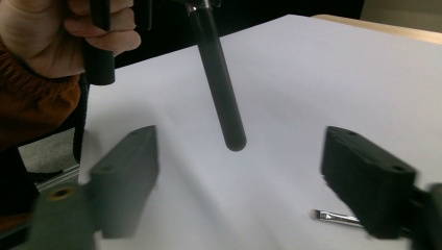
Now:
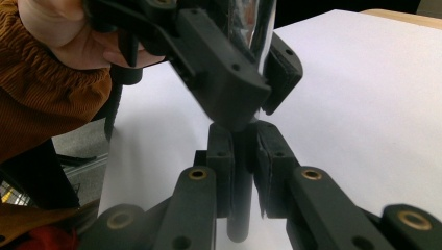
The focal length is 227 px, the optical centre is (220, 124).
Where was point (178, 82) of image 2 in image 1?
[148, 81]
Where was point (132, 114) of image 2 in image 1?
[104, 111]
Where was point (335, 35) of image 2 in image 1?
[289, 35]
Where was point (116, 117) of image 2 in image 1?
[87, 115]
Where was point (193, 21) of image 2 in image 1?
moved
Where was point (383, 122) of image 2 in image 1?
[327, 101]
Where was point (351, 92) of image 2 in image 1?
[302, 80]
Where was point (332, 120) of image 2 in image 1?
[286, 103]
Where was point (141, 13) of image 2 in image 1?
moved
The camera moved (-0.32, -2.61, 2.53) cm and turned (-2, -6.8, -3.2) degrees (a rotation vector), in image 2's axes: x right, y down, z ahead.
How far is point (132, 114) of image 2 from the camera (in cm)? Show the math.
Same point in image 1: (104, 111)
Lens distortion: small
Without the rotation = (104, 111) rotated by (2, 6.8, 3.2) degrees = (137, 98)
Disparity in y = 98 − 114 = -16 px
Pixels from centre = 98 − 124 = -26 px
Depth = (focal length × move down − pixels from centre × move ahead) / disparity = (227 × (-2.61) − (-26) × 2.53) / (-16) = (-592.47 − (-65.78)) / (-16) = -526.69 / (-16) = 32.9 cm
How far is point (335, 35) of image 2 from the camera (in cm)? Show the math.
Same point in image 1: (289, 35)
Lens distortion: small
Without the rotation = (289, 35) rotated by (2, 6.8, 3.2) degrees = (326, 26)
Disparity in x = 326 − 335 = -9 px, too small to triangulate
Estimated depth ≈ 40.0 cm
